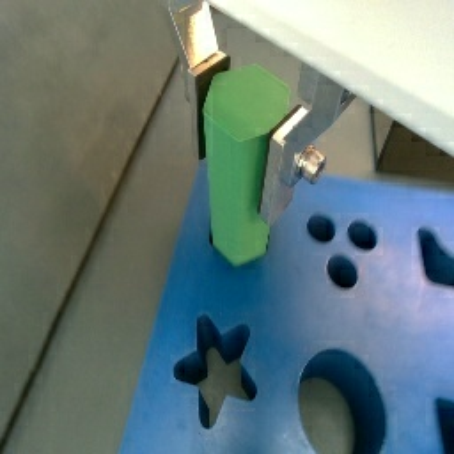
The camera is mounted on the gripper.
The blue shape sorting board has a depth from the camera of 173 millimetres.
